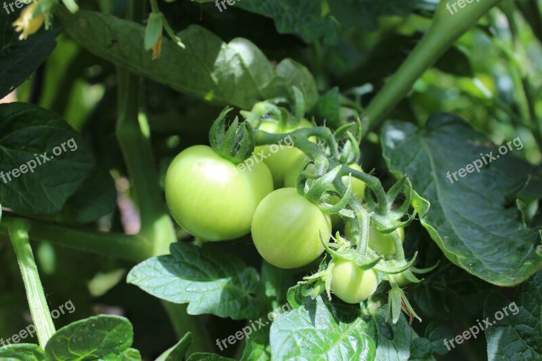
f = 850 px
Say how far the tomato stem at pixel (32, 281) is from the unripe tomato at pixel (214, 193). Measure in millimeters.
69
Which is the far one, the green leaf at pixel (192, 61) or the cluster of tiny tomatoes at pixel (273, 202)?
green leaf
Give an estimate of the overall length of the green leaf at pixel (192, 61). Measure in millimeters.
104
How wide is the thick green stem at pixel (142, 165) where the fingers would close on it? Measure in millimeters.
11
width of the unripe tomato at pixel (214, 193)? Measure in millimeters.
32
